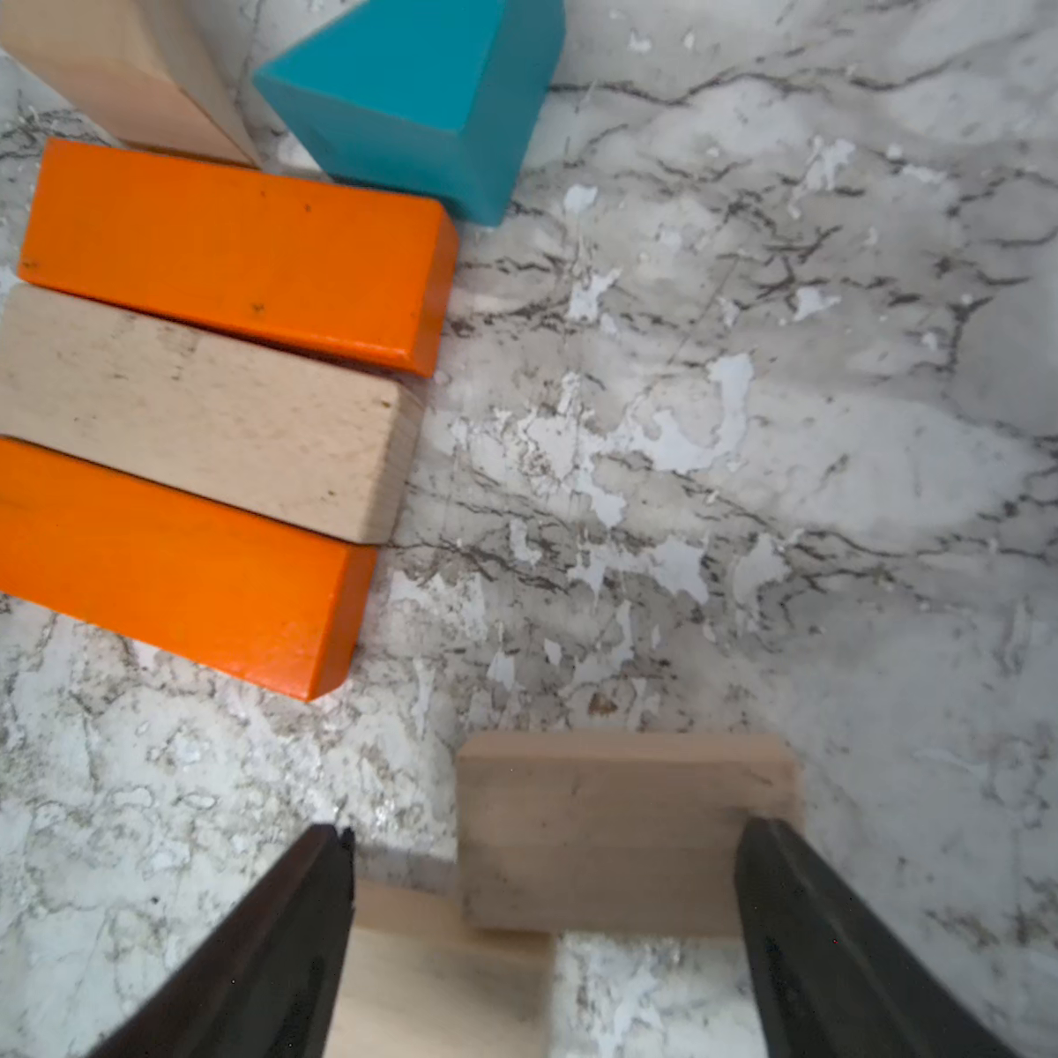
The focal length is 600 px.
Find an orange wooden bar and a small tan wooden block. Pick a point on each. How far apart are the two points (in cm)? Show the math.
Orange wooden bar: pixel (310, 266), depth ≈ 11.1 cm
Small tan wooden block: pixel (287, 435), depth ≈ 11.0 cm
Difference across the image ≈ 3.0 cm
Depth difference = 11.1 − 11.0 = 0.1 cm
Straight-line distance = √(difference across the image² + depth difference²) = √(3.0² + 0.1²) = 3.0 cm
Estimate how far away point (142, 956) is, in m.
0.125
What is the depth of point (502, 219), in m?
0.117
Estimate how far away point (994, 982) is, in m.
0.104
